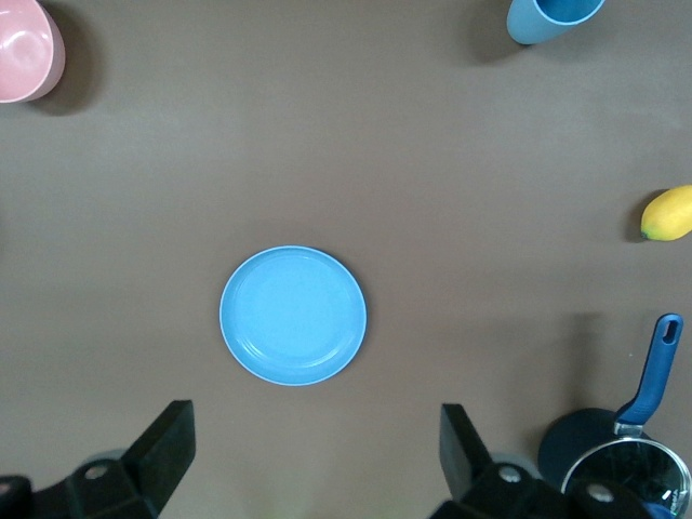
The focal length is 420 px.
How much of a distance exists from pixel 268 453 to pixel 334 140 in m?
0.466

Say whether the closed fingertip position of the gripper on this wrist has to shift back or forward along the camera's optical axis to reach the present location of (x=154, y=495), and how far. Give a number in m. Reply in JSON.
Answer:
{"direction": "back", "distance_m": 0.046}

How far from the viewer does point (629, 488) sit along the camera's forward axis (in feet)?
1.826

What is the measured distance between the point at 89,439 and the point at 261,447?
262 mm

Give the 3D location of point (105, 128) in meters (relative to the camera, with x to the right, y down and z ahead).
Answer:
(-0.321, -0.176, 0.548)

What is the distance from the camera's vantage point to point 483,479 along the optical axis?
10.4 cm

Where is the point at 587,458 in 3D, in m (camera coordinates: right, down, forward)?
(0.316, 0.262, 0.548)

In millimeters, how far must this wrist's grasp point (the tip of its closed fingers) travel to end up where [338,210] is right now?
418

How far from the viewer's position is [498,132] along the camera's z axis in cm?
54.1

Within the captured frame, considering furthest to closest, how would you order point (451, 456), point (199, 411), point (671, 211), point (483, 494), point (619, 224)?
point (199, 411)
point (619, 224)
point (671, 211)
point (451, 456)
point (483, 494)

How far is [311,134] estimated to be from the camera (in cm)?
54.5

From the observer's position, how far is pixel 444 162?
1.801 ft

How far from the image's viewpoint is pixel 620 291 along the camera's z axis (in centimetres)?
57.6

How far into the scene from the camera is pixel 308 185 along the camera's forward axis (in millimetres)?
557

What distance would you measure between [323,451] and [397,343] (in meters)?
0.202

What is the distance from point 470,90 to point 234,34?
0.309 meters

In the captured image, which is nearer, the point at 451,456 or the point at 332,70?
the point at 451,456

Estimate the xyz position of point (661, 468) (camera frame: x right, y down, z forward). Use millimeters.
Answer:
(414, 275, 550)

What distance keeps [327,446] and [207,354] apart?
224 mm

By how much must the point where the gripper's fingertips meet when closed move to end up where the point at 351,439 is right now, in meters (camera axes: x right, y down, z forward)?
(0.016, 0.206, 0.457)

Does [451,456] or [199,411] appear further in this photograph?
[199,411]

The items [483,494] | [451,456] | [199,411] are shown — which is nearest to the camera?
[483,494]

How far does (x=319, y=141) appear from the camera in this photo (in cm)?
54.7

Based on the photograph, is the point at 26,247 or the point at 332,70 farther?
the point at 26,247

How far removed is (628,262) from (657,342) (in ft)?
0.410

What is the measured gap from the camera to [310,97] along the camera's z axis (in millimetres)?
537

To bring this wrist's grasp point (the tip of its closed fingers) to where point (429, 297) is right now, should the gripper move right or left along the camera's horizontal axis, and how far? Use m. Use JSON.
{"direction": "right", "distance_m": 0.123}
